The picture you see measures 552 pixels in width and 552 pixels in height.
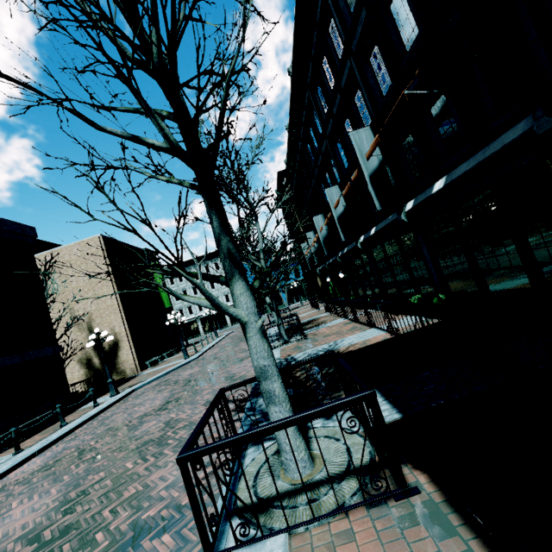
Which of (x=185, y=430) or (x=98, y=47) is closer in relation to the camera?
(x=98, y=47)

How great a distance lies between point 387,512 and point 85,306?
2577 cm

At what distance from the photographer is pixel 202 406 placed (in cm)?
809

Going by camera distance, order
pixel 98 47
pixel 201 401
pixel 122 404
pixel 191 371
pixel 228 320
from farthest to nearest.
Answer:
pixel 228 320
pixel 191 371
pixel 122 404
pixel 201 401
pixel 98 47

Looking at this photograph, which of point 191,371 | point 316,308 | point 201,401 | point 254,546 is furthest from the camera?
point 316,308

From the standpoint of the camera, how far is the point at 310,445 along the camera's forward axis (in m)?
4.00

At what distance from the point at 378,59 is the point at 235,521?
11457mm

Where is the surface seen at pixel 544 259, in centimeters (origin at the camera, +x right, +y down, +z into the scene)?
(530, -33, 544)

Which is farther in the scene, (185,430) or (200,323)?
(200,323)

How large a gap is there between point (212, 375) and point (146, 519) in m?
8.33

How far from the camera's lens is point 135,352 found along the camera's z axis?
883 inches

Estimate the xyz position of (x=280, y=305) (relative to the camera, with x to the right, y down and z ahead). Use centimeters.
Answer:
(82, 516, 4788)

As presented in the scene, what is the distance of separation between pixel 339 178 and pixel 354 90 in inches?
181

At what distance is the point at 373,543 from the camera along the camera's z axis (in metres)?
2.33

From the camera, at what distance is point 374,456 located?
11.0ft

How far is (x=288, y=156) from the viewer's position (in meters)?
23.4

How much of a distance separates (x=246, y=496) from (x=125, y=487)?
295 centimetres

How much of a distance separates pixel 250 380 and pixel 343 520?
2.34 metres

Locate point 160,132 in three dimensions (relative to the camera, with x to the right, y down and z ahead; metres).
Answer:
(-1.47, -1.83, 3.52)

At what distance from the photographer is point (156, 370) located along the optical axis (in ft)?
64.8

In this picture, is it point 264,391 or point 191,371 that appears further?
point 191,371

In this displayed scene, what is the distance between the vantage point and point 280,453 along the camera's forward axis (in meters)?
3.52

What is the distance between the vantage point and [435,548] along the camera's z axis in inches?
84.0
